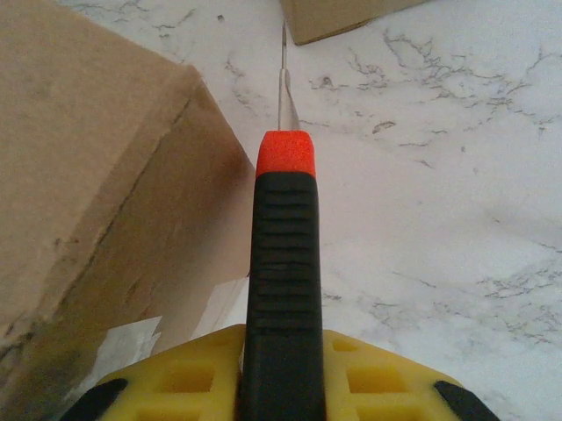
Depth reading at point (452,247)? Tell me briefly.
Maybe 8 in.
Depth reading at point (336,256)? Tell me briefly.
Maybe 8 in.
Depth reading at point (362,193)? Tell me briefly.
Maybe 8 in.
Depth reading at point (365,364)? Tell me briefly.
Maybe 3 in.
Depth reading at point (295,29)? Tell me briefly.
Maybe 8 in.
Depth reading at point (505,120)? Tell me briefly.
Maybe 8 in.
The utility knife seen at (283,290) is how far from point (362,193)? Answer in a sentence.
I'd say 6 in.
